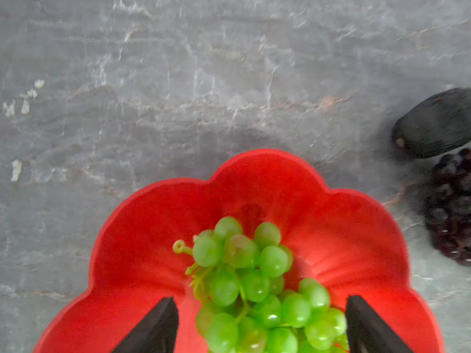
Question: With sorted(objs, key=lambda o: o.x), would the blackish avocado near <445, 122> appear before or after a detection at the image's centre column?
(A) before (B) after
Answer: (B) after

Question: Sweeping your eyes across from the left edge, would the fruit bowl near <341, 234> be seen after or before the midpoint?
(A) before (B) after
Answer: (B) after

